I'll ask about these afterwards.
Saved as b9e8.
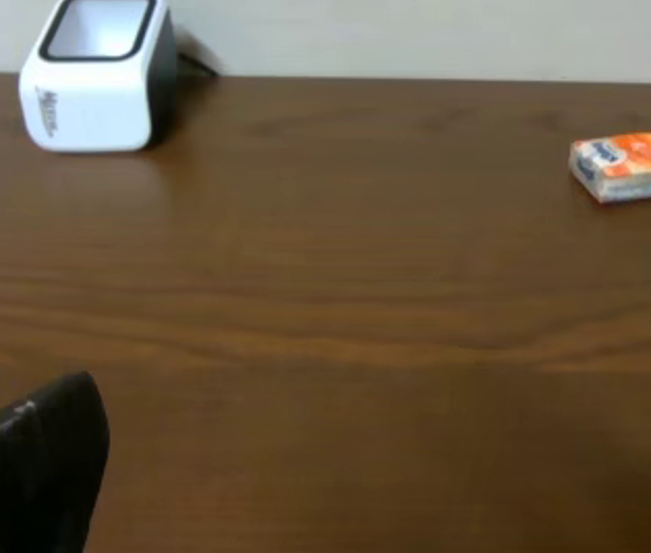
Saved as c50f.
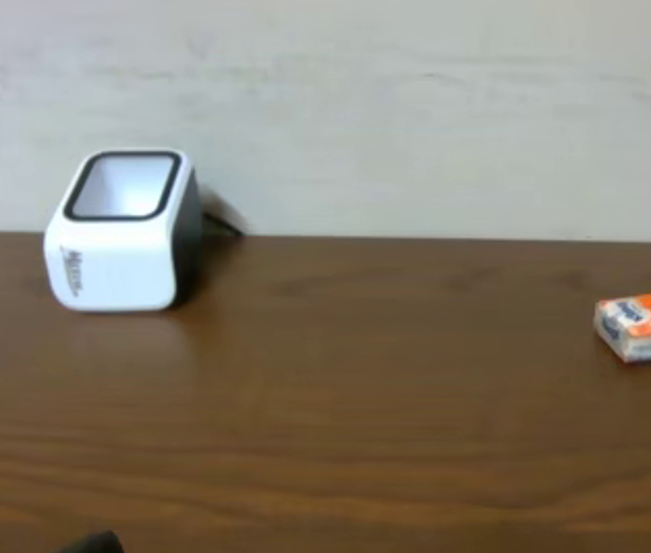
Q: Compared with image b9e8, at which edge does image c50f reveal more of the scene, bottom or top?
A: top
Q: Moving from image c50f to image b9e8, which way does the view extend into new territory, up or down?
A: down
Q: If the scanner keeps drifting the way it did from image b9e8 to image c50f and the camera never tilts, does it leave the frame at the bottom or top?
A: bottom
